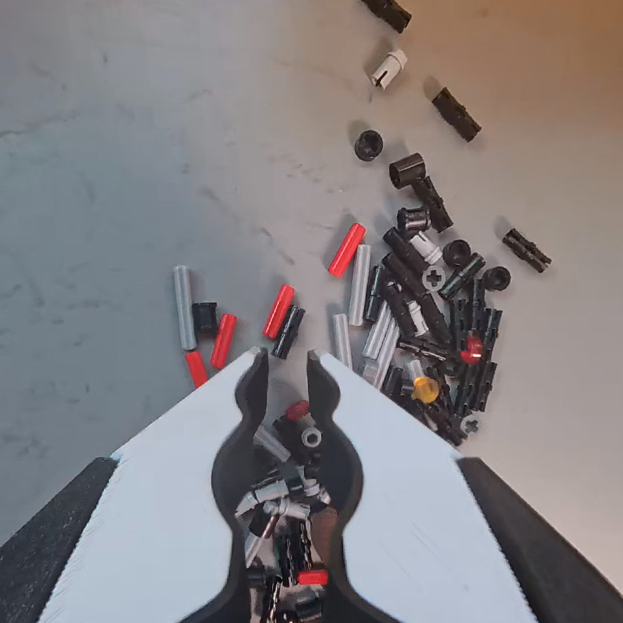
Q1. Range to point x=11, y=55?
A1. 15.0cm or so.

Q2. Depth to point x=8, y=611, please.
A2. 6.1cm or so.

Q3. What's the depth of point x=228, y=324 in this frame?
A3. Somewhere near 15.2cm.

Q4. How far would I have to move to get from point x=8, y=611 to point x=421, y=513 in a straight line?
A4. That's roughly 6.0cm.

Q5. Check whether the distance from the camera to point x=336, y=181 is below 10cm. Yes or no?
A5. no

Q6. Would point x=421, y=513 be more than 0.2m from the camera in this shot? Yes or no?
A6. no

